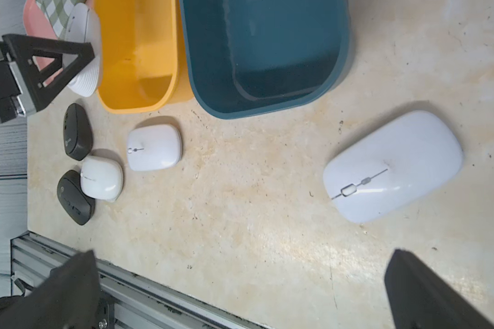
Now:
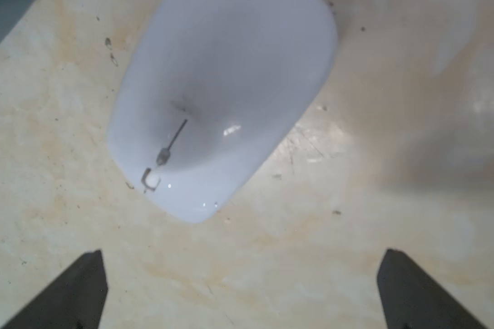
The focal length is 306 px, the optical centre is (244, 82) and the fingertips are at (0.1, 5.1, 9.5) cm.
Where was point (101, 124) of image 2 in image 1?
[313, 156]
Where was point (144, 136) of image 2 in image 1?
[359, 168]
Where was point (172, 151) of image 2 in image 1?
[372, 180]
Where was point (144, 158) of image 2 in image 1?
[352, 178]
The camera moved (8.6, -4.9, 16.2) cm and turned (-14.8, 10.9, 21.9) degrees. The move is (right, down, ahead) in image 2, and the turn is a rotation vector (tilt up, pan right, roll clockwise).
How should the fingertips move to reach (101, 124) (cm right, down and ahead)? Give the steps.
In image 1: (313, 156)
Lens distortion: small
With the camera's turn undone = (313, 156) rotated by (14.8, -10.9, -21.9) degrees = (261, 58)
Disparity in x = 261 - 101 = 160 px
Pixels from centre = 261 - 244 = 17 px
Depth = (focal length * move right - pixels from centre * move ahead) / disparity = (306 * 8.6 - 17 * 16.2) / 160 = (2631.6 - 275.4) / 160 = 2356.2 / 160 = 14.7 cm
Right of the camera = (x - centre x) * depth / focal length = (101 - 244) * 14.7 / 306 = -6.9 cm
Down from the camera = (y - centre y) * depth / focal length = (124 - 82) * 14.7 / 306 = 2.0 cm
Offset = (right, down, depth) - fingertips = (-6.9, 2.0, 14.7) - (0.1, 5.1, 9.5) = (-7.0, -3.1, 5.2) cm
Between the fingers? no
